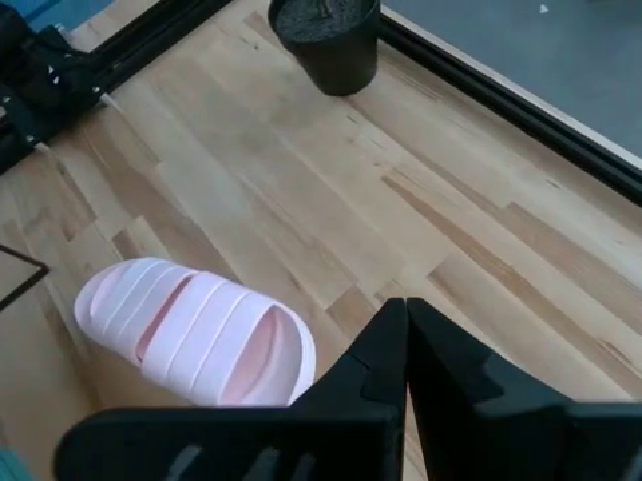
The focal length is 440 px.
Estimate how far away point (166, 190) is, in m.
0.532
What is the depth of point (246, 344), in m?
0.337
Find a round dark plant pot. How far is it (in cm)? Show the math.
Position in the image: (325, 28)
Edge pixels: (286, 48), (376, 48)
Span in the image = 376 − 286 = 90 px
Actual span ≈ 10.1 cm
Distance from the camera = focal length × actual span ÷ span in the image = 440 × 10.1 ÷ 90 = 49.4 cm
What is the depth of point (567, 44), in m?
1.661
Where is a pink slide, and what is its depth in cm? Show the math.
Position in the image: (216, 341)
Edge pixels: (173, 390), (221, 278)
Span in the image = √((221 − 173)² + (390 − 278)²) = 122 px
Actual span ≈ 9.3 cm
Distance from the camera = focal length × actual span ÷ span in the image = 440 × 9.3 ÷ 122 = 33.5 cm
